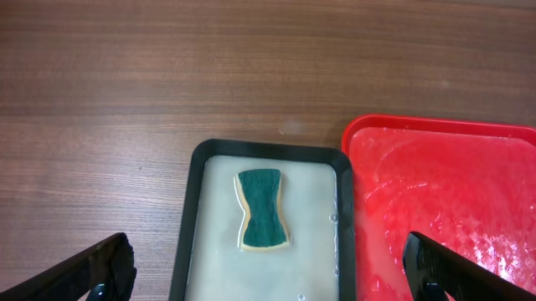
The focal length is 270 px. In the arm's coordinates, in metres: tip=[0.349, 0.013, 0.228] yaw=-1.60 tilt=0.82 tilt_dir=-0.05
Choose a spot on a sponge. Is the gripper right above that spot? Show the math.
Sponge: at (263, 237)
Going straight down, the gripper lands at: (262, 251)
Gap right in the image: about 0.001 m
Gap up in the image: about 0.015 m
Image right, in the arm's axes = (cos(yaw), sin(yaw)) = (cos(-1.60), sin(-1.60)) = (-0.029, -1.000)
Image up, in the arm's axes = (-sin(yaw), cos(yaw)) = (1.000, -0.029)
Move = gap right * image right + gap up * image up = 0.001 * (-0.029, -1.000) + 0.015 * (1.000, -0.029) = (0.015, -0.001) m
New position = tip + move = (0.349, 0.013) + (0.015, -0.001) = (0.364, 0.012) m
Length of the move = sqrt(0.015^2 + (-0.001)^2) = 0.015 m
Lined up (within 0.02 m)? 0.015 < 0.02, so yes
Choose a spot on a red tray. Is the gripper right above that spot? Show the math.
Red tray: at (445, 170)
Going straight down, the gripper lands at: (262, 251)
Gap right in the image: about 0.242 m
Gap up in the image: about 0.103 m
Image right, in the arm's axes = (cos(yaw), sin(yaw)) = (cos(-1.60), sin(-1.60)) = (-0.029, -1.000)
Image up, in the arm's axes = (-sin(yaw), cos(yaw)) = (1.000, -0.029)
Move = gap right * image right + gap up * image up = 0.242 * (-0.029, -1.000) + 0.103 * (1.000, -0.029) = (0.096, -0.245) m
New position = tip + move = (0.349, 0.013) + (0.096, -0.245) = (0.445, -0.232) m
Length of the move = sqrt(0.096^2 + (-0.245)^2) = 0.263 m
Lined up (within 0.02 m)? 0.263 >= 0.02, so no
